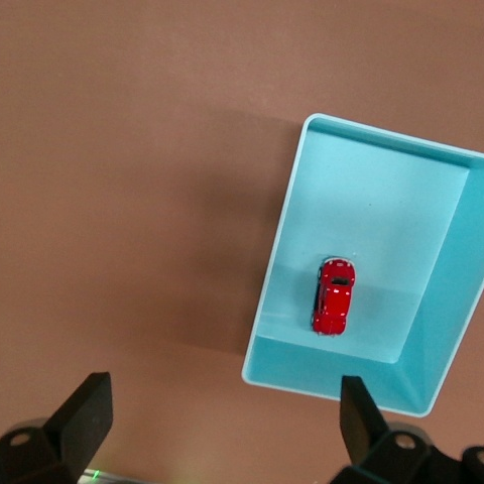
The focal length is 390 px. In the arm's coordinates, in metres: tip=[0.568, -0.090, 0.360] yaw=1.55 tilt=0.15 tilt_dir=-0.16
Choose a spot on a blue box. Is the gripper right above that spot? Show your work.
Blue box: at (419, 211)
Going straight down, the gripper lands at: (249, 217)
Gap right in the picture ~ 0.221 m
Gap up in the picture ~ 0.007 m
Picture right, in the arm's axes = (cos(yaw), sin(yaw)) = (cos(1.55), sin(1.55)) = (0.021, 1.000)
Picture up, in the arm's axes = (-sin(yaw), cos(yaw)) = (-1.000, 0.021)
Move = gap right * picture right + gap up * picture up = 0.221 * (0.021, 1.000) + 0.007 * (-1.000, 0.021) = (-0.002, 0.221) m
Target = tip + move = (0.568, -0.090) + (-0.002, 0.221) = (0.566, 0.131) m
Length of the move = sqrt((-0.002)**2 + 0.221**2) = 0.221 m
Lined up (within 0.02 m)? 0.221 >= 0.02, so no
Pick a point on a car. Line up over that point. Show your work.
Car: at (337, 274)
Going straight down, the gripper lands at: (249, 217)
Gap right in the picture ~ 0.113 m
Gap up in the picture ~ -0.072 m
Picture right, in the arm's axes = (cos(yaw), sin(yaw)) = (cos(1.55), sin(1.55)) = (0.021, 1.000)
Picture up, in the arm's axes = (-sin(yaw), cos(yaw)) = (-1.000, 0.021)
Move = gap right * picture right + gap up * picture up = 0.113 * (0.021, 1.000) + (-0.072) * (-1.000, 0.021) = (0.074, 0.111) m
Target = tip + move = (0.568, -0.090) + (0.074, 0.111) = (0.642, 0.021) m
Length of the move = sqrt(0.074**2 + 0.111**2) = 0.133 m
Lined up to begin with (within 0.02 m)? 0.133 >= 0.02, so no
